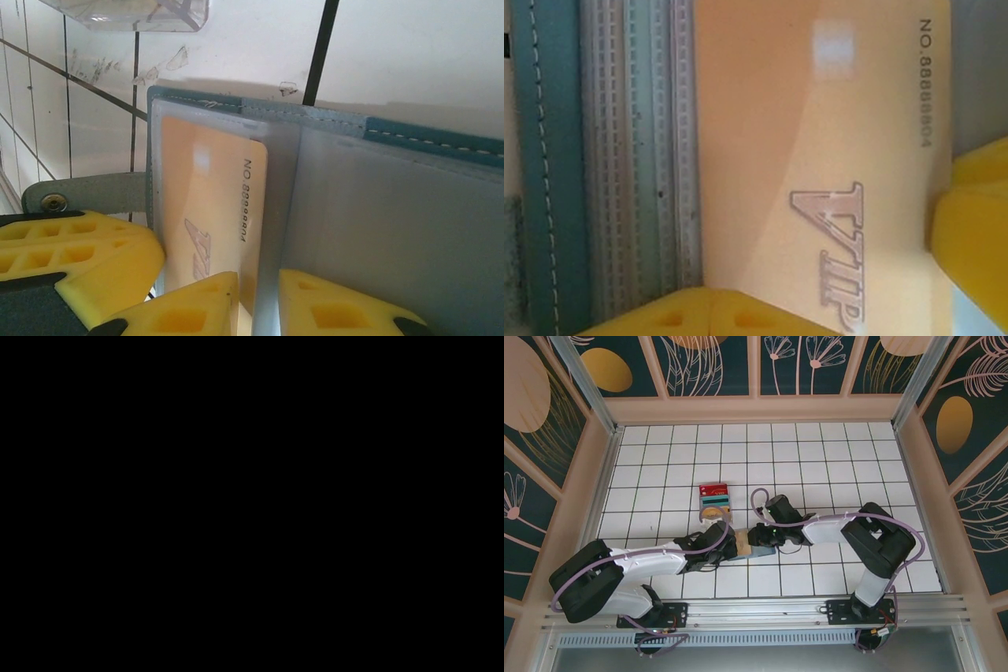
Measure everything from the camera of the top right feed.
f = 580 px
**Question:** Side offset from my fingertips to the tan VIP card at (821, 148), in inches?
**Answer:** 0.8 to the right

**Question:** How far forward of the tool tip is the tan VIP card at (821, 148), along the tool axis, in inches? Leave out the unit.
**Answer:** 0.8

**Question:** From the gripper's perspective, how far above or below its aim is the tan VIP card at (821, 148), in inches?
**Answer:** 0.8 up

